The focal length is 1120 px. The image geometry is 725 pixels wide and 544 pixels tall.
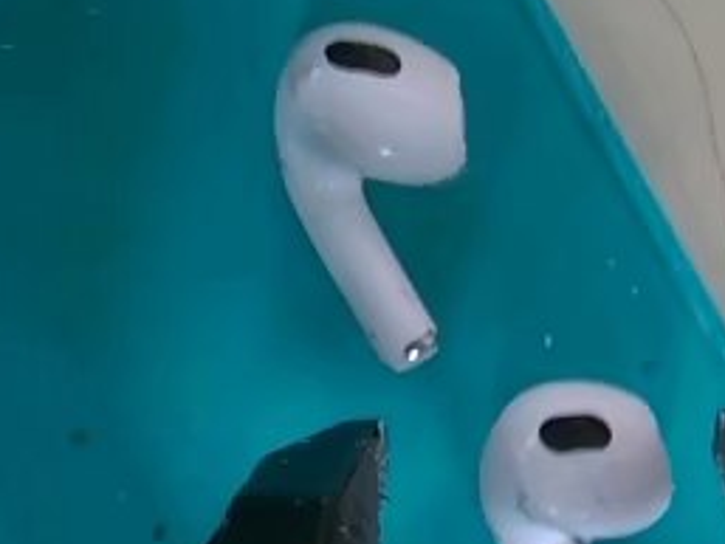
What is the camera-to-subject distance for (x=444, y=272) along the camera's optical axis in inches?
4.85

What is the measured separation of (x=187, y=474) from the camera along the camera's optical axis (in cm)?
12.5

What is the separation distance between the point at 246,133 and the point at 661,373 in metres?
0.052

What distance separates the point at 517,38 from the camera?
0.407 feet

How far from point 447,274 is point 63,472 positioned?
47mm

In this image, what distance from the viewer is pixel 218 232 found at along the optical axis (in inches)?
4.94

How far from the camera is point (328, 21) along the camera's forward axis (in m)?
0.125

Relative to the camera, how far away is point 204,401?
0.125 meters

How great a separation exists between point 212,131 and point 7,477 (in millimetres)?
43

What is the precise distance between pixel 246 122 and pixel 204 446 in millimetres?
36

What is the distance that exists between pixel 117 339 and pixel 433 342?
3.5cm

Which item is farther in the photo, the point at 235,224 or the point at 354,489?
the point at 235,224

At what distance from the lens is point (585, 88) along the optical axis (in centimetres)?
12.2

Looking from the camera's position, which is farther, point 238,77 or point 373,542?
point 238,77

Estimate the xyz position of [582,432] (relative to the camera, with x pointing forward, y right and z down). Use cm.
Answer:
(10.8, 2.2, 1.6)

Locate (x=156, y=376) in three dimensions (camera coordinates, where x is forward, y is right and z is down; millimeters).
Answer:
(126, -22, 11)

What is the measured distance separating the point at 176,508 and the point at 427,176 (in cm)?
4.6

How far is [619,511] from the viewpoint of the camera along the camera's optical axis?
10.6cm

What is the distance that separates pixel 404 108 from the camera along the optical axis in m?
0.109

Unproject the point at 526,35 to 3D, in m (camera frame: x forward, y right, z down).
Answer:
(0.124, 0.018, -0.026)
